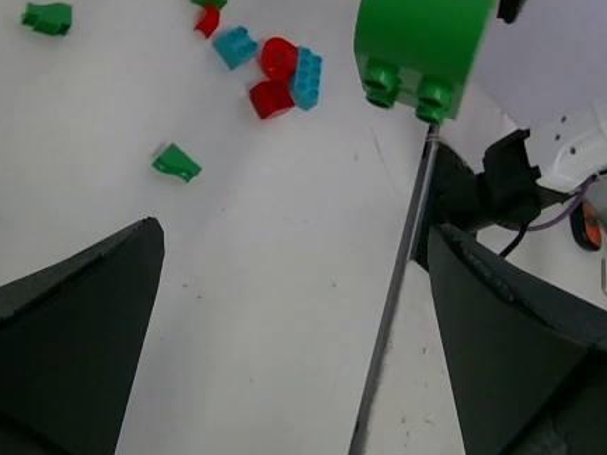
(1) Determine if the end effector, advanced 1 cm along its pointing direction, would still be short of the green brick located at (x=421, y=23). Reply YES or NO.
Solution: YES
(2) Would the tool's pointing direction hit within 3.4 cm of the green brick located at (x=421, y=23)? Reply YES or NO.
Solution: NO
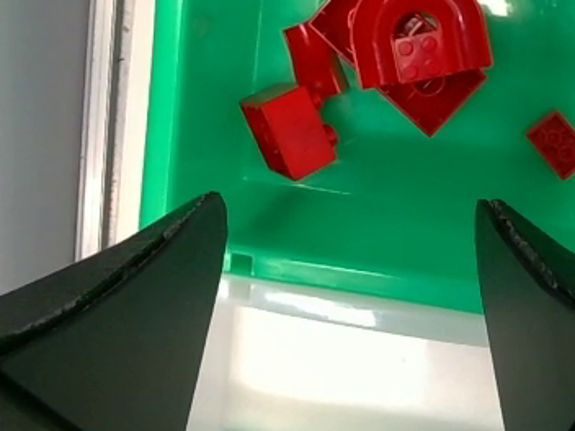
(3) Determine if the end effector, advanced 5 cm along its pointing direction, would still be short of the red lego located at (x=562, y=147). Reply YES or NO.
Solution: YES
